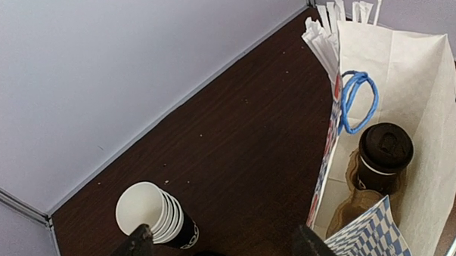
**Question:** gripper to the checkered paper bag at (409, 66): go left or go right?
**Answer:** right

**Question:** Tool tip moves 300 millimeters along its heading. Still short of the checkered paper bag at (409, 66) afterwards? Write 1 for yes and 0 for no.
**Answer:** 0

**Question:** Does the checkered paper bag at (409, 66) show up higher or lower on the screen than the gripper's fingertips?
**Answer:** higher

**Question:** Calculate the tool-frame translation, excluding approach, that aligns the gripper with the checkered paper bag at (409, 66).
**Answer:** right: 246 millimeters; up: 25 millimeters

